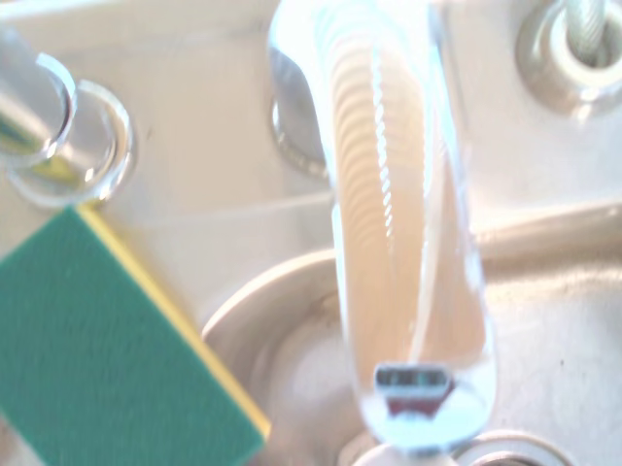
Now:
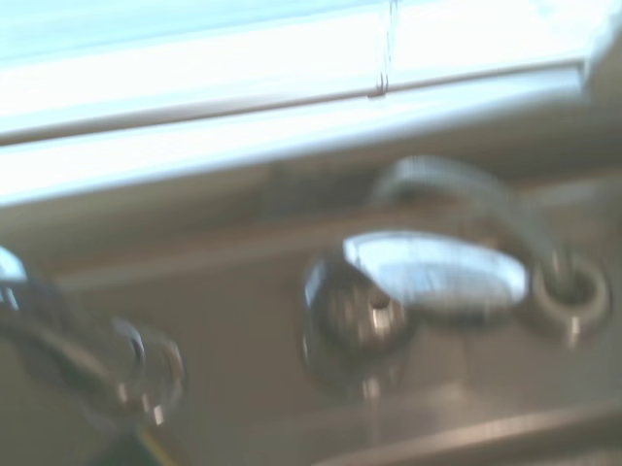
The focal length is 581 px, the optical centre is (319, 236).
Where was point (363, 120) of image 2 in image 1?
out of view
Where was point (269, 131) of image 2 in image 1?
out of view
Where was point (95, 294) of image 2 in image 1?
[26, 26]
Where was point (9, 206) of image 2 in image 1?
out of view
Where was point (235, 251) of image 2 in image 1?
out of view
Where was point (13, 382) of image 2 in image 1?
out of view
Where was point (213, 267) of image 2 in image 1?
out of view
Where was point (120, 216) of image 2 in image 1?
out of view
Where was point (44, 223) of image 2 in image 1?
out of view
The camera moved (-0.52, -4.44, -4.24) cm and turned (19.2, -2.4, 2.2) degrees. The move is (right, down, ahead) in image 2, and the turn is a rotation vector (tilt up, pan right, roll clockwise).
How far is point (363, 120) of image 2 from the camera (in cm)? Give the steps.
Same point in image 1: out of view, so can't triangulate
Depth by eye: about 55.3 cm
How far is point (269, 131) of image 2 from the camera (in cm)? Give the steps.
Same point in image 1: out of view, so can't triangulate
Depth by eye: about 54.8 cm
